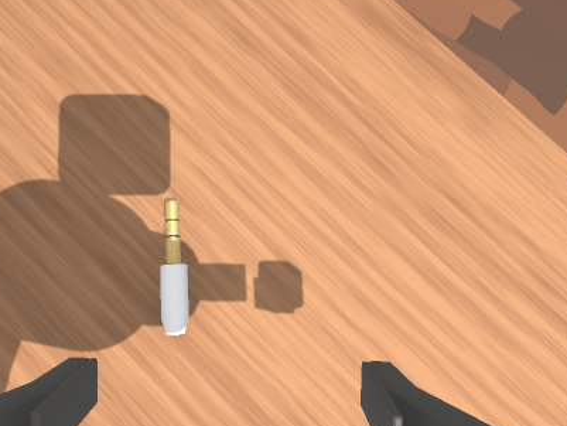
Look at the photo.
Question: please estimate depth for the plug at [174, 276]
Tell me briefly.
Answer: From where the picture was taken, the plug at [174, 276] is about 19.7 cm away.

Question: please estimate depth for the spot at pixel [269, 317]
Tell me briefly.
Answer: From where the picture was taken, the spot at pixel [269, 317] is about 20.7 cm away.

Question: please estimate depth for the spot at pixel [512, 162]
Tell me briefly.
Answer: From where the picture was taken, the spot at pixel [512, 162] is about 22.6 cm away.

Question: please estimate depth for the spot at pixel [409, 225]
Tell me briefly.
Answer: From where the picture was taken, the spot at pixel [409, 225] is about 21.8 cm away.

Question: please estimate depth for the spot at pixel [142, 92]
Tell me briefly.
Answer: From where the picture was taken, the spot at pixel [142, 92] is about 22.5 cm away.

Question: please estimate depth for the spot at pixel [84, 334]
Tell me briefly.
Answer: From where the picture was taken, the spot at pixel [84, 334] is about 20.2 cm away.

